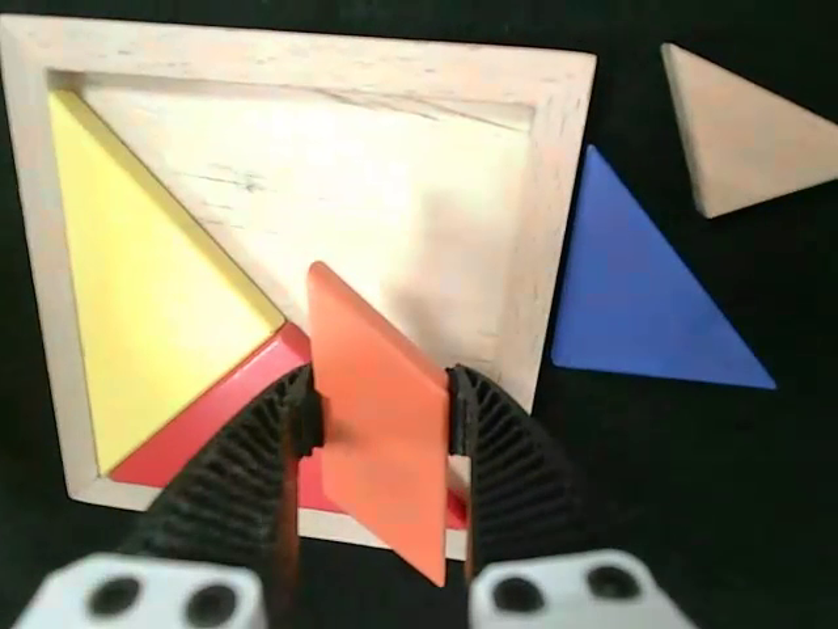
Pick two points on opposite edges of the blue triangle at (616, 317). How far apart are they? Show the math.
True size ≈ 3.5 cm
Edges: (555, 364), (684, 265)
Apparent size = √((684 − 555)² + (364 − 265)²) = 163 px
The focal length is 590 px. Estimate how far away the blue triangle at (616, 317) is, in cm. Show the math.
Distance from the camera = focal length × true size ÷ apparent size = 590 × 3.5 ÷ 163 = 12.7 cm
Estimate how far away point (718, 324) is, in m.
0.132
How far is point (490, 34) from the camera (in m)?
0.120
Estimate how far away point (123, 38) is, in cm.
12.7
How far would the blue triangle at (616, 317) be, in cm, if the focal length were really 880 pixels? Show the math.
Distance from the camera = focal length × true size ÷ apparent size = 880 × 3.5 ÷ 163 = 18.9 cm
